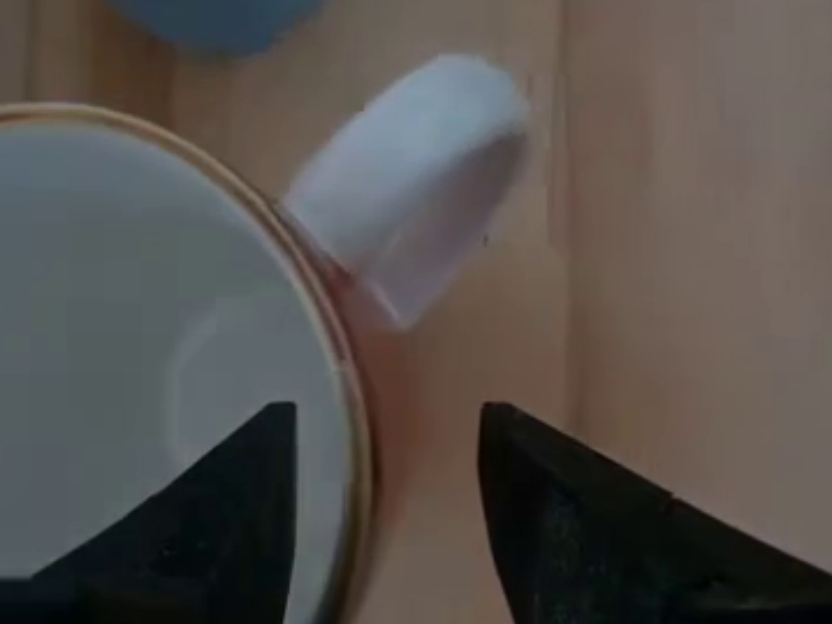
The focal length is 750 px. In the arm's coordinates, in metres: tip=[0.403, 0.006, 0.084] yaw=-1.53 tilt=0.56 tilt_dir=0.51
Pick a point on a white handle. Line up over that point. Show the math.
White handle: pixel (418, 177)
Where the gripper would land: (466, 437)
Error right in the image ~ 0.005 m (as if seen from straight overhead; perspective puts the point's pixel left of the landing spot)
Error up in the image ~ 0.036 m
Image right, in the arm's axes = (cos(yaw), sin(yaw)) = (cos(-1.53), sin(-1.53)) = (0.041, -0.999)
Image up, in the arm's axes = (-sin(yaw), cos(yaw)) = (0.999, 0.041)
Move = error right * image right + error up * image up = 0.005 * (0.041, -0.999) + 0.036 * (0.999, 0.041) = (0.036, -0.004) m
New position = tip + move = (0.403, 0.006) + (0.036, -0.004) = (0.439, 0.002) m
Length of the move = sqrt(0.036**2 + (-0.004)**2) = 0.036 m
Lined up to begin with (within 0.02 m)? 0.036 >= 0.02, so no
